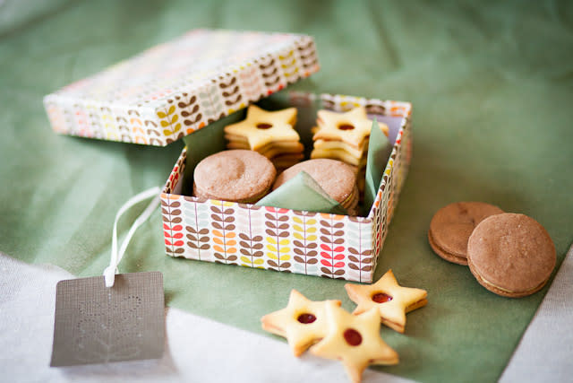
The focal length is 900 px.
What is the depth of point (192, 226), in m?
0.675
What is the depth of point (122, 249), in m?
0.653
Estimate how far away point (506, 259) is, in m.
0.579
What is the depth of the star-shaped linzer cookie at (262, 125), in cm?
69.3
